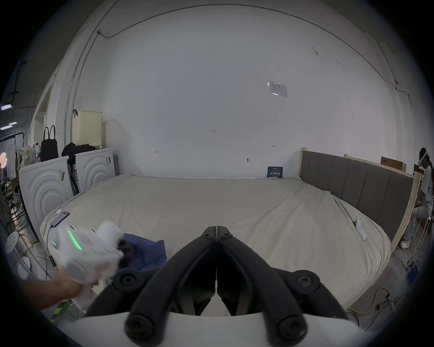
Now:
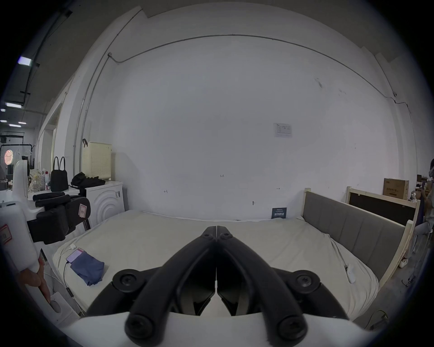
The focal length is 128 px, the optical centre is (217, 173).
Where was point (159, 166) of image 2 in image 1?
[149, 126]
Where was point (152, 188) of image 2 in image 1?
[143, 149]
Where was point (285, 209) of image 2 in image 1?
[281, 168]
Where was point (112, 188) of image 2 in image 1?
[103, 153]
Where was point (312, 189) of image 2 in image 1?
[309, 148]
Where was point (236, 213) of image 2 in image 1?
[230, 171]
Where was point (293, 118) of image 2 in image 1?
[288, 79]
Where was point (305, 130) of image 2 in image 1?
[301, 91]
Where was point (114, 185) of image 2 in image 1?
[105, 151]
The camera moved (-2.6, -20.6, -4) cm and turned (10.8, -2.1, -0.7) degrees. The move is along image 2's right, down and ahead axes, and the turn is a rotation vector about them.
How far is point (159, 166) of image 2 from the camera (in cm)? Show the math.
Match in image 1: (149, 126)
Lens distortion: too large to triangulate
Depth ≈ 140.4 cm
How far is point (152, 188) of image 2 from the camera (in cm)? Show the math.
Match in image 1: (143, 149)
Lens distortion: too large to triangulate
Depth ≈ 142.5 cm
